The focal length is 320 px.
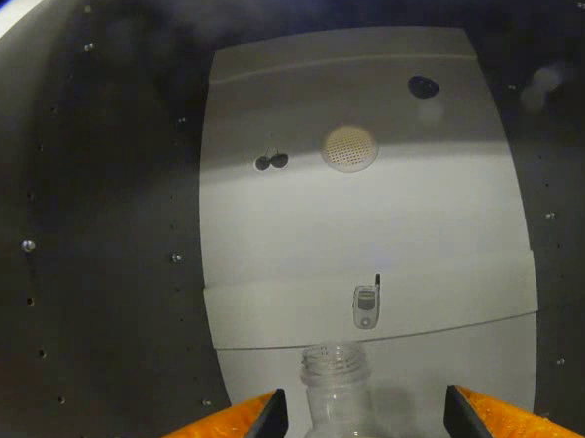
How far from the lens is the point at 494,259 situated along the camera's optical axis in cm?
24.6

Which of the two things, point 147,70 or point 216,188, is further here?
point 216,188

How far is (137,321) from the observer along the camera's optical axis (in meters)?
0.202

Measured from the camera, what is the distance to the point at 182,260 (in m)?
0.287

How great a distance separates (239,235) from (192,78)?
21.8 centimetres

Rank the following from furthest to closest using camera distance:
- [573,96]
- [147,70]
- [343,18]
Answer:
[343,18] → [147,70] → [573,96]

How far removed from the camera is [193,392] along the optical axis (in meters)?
0.234

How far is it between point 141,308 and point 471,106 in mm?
377

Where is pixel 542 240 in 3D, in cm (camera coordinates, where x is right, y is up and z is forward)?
(21.4, -1.6, 21.1)

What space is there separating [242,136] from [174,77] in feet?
0.370

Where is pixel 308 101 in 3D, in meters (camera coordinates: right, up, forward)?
(0.011, 0.150, 0.335)

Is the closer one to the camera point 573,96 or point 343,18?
point 573,96

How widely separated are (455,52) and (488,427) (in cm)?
41.5

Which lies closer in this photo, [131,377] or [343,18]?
[131,377]

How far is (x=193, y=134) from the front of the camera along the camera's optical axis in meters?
0.337

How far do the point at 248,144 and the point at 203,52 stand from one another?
17.2cm

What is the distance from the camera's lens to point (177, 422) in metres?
0.194

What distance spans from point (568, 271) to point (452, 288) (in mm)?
108

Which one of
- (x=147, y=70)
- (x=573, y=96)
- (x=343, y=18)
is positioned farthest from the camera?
(x=343, y=18)

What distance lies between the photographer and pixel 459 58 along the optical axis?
0.299m

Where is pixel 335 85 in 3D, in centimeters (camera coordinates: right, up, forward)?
(3.9, 17.4, 33.1)

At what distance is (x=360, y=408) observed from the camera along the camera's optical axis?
5.23 inches

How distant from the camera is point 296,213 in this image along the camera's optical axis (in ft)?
1.014
